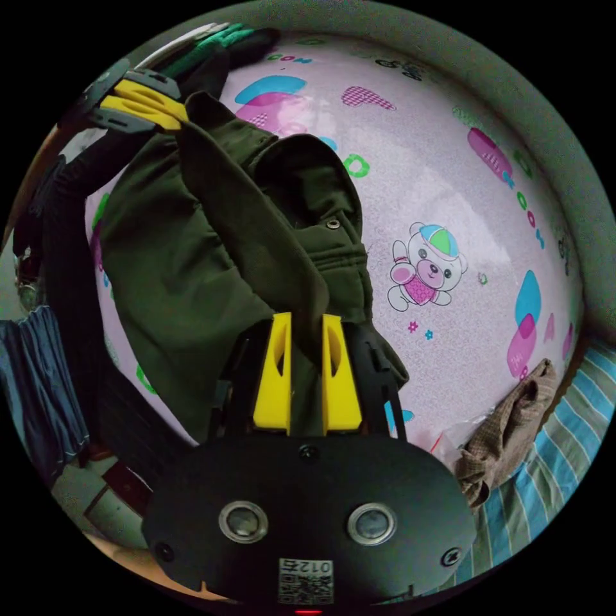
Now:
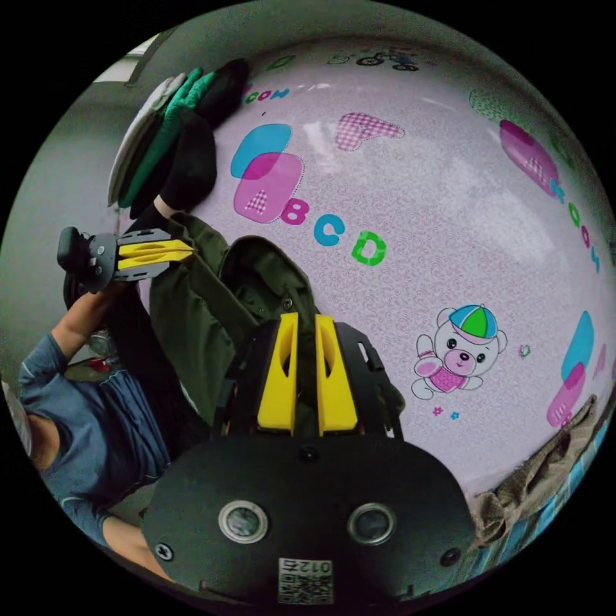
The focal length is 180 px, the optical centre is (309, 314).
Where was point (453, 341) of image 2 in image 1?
[424, 251]
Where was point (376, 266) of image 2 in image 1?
[360, 178]
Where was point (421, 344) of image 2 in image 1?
[396, 249]
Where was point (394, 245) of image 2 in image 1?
[376, 168]
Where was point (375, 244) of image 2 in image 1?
[361, 164]
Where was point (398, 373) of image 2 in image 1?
[374, 277]
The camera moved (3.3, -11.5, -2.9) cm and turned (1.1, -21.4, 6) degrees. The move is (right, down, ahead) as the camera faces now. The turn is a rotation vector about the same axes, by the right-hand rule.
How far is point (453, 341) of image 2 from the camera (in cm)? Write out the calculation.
In image 1: (424, 251)
Lens distortion: too large to triangulate
Depth by eye ≈ 15.0 cm
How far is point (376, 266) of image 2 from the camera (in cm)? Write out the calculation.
In image 1: (360, 178)
Lens distortion: too large to triangulate
Depth by eye ≈ 17.5 cm
